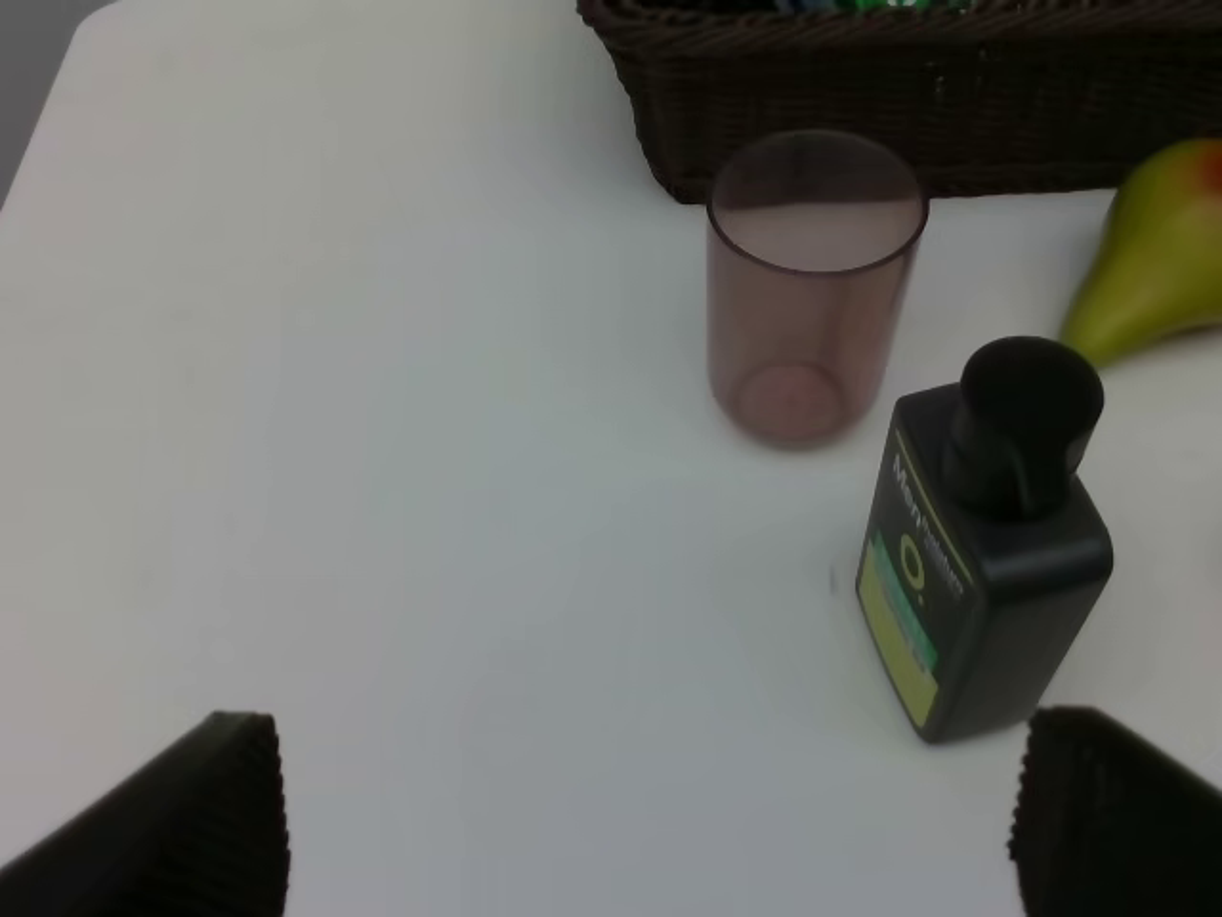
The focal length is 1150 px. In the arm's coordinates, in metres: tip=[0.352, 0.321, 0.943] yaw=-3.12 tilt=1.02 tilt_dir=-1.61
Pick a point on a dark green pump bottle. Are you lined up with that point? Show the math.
Dark green pump bottle: at (984, 575)
Going straight down, the gripper lands: below the picture
Error right in the picture ≈ 0.092 m
Error up in the picture ≈ 0.087 m
Picture right, in the arm's axes = (cos(yaw), sin(yaw)) = (cos(-3.12), sin(-3.12)) = (-1.000, -0.022)
Picture up, in the arm's axes = (-sin(yaw), cos(yaw)) = (0.022, -1.000)
Move = error right * picture right + error up * picture up = 0.092 * (-1.000, -0.022) + 0.087 * (0.022, -1.000) = (-0.090, -0.089) m
New position = tip + move = (0.352, 0.321) + (-0.090, -0.089) = (0.262, 0.232) m
Length of the move = sqrt((-0.090)^2 + (-0.089)^2) = 0.127 m
Lined up (within 0.02 m)? 0.127 >= 0.02, so no
